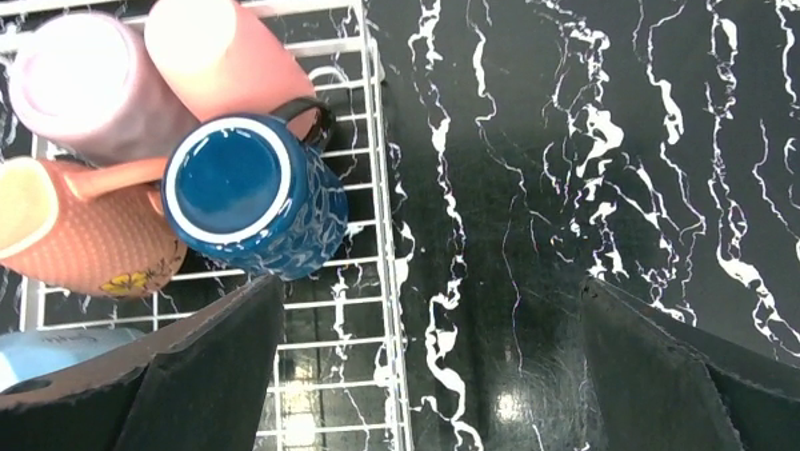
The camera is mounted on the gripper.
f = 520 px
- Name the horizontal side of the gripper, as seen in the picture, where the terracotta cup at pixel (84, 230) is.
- Left.
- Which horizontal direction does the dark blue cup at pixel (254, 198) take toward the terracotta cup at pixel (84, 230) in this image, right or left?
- Left.
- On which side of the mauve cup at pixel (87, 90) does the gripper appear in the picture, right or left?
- Right.
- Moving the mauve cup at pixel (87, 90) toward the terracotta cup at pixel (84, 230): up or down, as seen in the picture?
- Down.
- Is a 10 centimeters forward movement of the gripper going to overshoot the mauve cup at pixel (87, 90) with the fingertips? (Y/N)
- N.
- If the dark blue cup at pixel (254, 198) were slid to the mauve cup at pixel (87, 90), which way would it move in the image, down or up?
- Up.
